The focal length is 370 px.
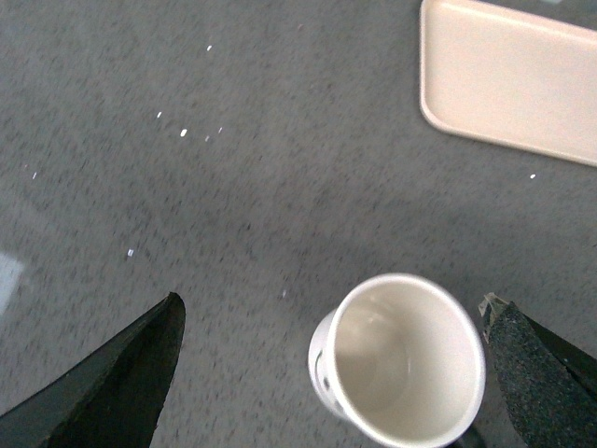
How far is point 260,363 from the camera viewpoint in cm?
26.7

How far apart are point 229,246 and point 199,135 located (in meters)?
0.11

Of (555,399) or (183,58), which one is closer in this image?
(555,399)

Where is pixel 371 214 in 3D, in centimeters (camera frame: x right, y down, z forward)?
(6.4, -1.3, 32.4)

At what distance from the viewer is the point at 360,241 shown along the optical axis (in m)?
0.31

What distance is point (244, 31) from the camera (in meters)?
0.38

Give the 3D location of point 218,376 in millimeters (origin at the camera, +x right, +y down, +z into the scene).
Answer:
(-55, 103, 260)

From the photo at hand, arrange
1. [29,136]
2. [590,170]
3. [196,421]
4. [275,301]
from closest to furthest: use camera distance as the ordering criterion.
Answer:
[196,421] → [275,301] → [29,136] → [590,170]

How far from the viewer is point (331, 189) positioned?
1.071 feet

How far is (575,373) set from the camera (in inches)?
2.80

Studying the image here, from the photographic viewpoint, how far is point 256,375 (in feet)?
0.87

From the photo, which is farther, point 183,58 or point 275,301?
point 183,58

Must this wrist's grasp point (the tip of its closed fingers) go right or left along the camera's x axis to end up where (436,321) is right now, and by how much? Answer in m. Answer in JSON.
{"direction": "right", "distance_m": 0.077}

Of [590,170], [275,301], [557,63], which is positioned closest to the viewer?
[275,301]

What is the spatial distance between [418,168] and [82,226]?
0.956 ft

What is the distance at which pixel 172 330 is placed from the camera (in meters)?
0.09

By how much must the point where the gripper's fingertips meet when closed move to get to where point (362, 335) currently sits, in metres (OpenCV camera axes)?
(0.040, 0.059, 0.181)

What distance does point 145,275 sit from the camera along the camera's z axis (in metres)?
0.28

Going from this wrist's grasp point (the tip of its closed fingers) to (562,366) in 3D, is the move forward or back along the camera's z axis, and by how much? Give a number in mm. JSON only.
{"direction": "back", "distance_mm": 28}

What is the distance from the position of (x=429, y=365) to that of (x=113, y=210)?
25.9 centimetres

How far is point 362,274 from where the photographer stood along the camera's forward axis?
0.30 m

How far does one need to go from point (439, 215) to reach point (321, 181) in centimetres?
11.1

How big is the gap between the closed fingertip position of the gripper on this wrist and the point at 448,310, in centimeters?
13.8

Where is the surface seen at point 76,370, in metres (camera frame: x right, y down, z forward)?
(-0.043, 0.027, 0.071)

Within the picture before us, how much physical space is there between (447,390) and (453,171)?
212 mm

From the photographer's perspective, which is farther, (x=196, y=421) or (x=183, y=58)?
(x=183, y=58)

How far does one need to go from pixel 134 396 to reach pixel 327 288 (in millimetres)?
225
